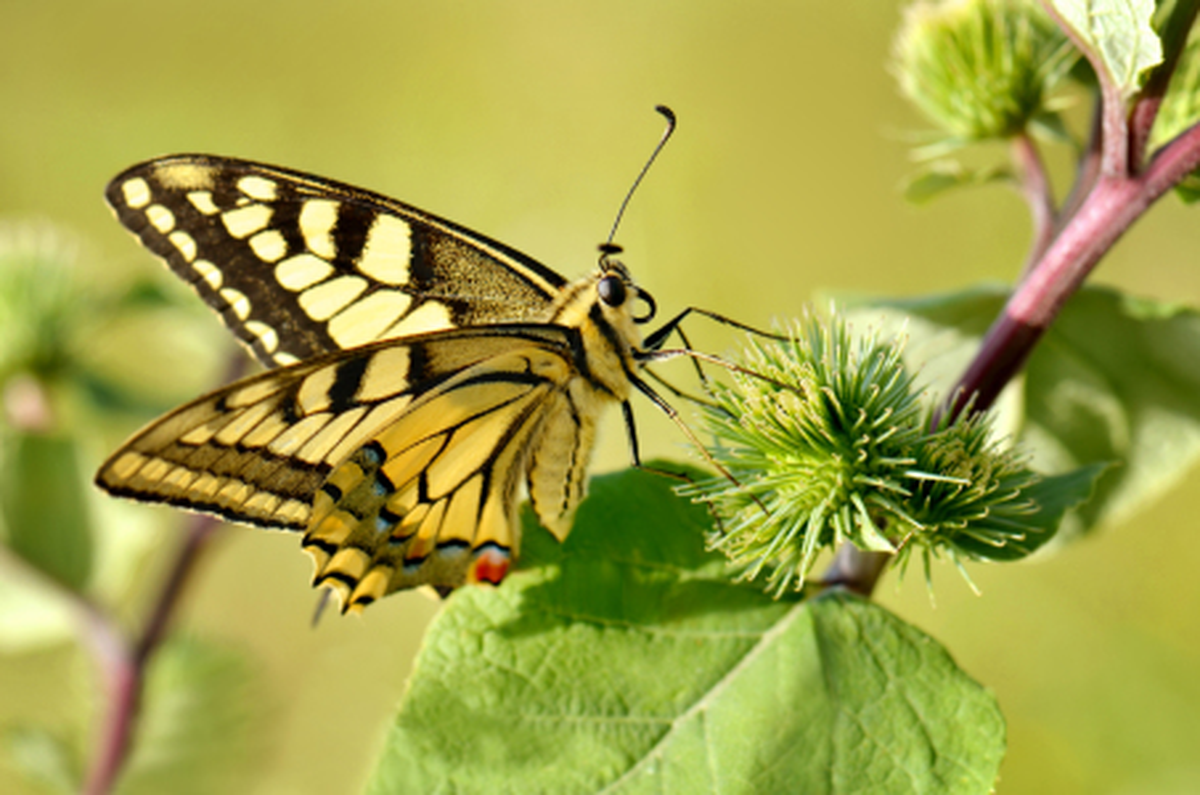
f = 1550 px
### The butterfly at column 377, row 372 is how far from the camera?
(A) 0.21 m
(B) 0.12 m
B

